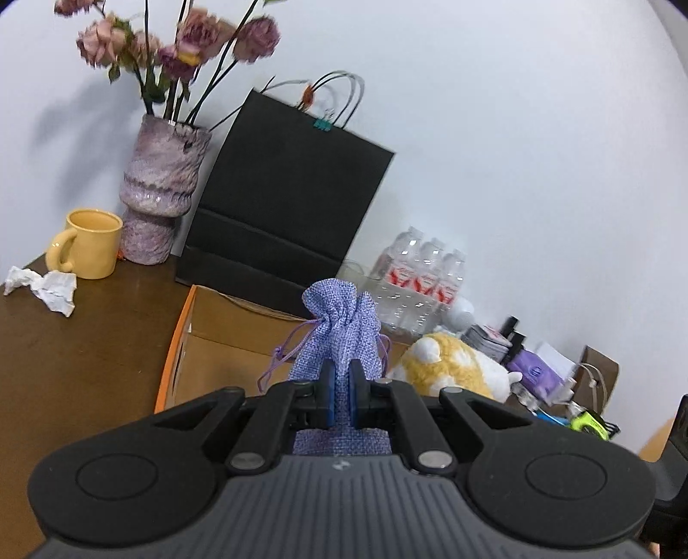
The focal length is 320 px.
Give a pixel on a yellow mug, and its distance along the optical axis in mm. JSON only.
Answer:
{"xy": [90, 243], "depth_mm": 337}

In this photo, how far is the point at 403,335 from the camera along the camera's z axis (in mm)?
715

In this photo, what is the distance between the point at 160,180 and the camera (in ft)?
1.337

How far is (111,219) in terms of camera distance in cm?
40.0

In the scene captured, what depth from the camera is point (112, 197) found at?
499 millimetres

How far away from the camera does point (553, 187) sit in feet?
2.278

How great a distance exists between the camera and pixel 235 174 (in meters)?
0.447

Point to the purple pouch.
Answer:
[340,331]

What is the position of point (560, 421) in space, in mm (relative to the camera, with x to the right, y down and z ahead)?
(516, 316, 584)

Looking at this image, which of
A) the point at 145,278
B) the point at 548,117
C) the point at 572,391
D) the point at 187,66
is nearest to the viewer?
the point at 187,66

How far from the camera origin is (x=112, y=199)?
500mm

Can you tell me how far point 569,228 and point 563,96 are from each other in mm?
385

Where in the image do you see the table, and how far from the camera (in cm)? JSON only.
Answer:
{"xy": [78, 366], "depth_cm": 23.8}

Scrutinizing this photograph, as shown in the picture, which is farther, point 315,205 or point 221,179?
point 315,205

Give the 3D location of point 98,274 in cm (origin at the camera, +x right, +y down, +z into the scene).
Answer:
(-35.5, -1.9, 36.8)

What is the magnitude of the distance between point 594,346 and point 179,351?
1.476m

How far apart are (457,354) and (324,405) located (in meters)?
0.152

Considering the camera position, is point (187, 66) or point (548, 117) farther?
point (548, 117)

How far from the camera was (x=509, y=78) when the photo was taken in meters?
0.553

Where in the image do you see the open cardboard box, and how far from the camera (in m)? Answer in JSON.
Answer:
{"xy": [224, 340], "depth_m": 0.397}

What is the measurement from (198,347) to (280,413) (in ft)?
1.097
